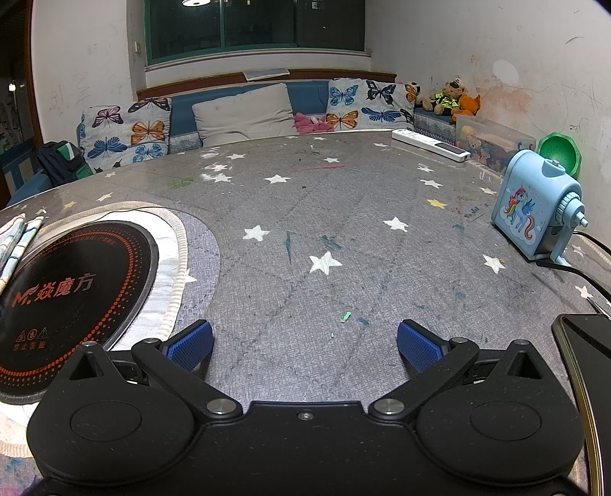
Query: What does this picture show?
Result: A robot gripper with blue pads faces a table covered in a grey star-patterned cloth, with a round black hot plate on the left, a light blue device on the right, and a blue sofa with cushions behind.
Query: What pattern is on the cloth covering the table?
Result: The grey cloth has a pattern of scattered stars, mostly white.
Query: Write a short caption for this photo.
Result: A gripper's view across a star-patterned tabletop toward a sofa with butterfly cushions.
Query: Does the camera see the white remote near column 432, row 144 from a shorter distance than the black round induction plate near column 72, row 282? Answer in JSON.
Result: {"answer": false}
